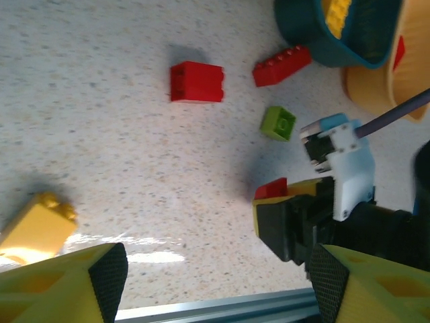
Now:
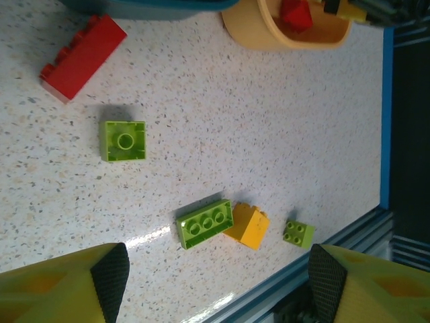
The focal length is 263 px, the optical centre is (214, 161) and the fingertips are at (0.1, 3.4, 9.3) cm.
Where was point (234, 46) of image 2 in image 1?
[344, 97]
